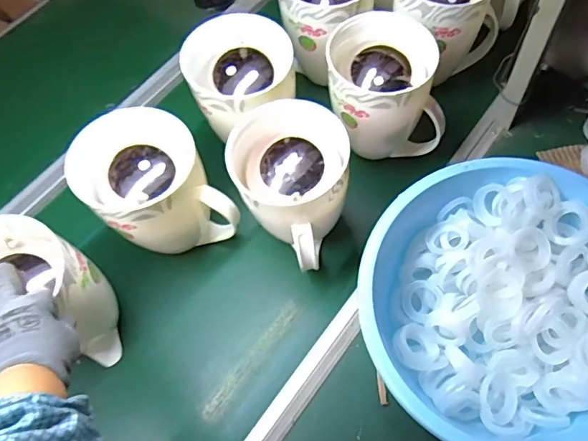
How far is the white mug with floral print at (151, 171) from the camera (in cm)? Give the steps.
Edges: (102, 115), (188, 251)
Actual size ≈ 22.2 cm
Apparent size = √((188 − 102)² + (251 − 115)²) = 161 px
Focal length ≈ 470 px
Depth = focal length × actual size ÷ apparent size = 470 × 22.2 ÷ 161 = 64.8 cm
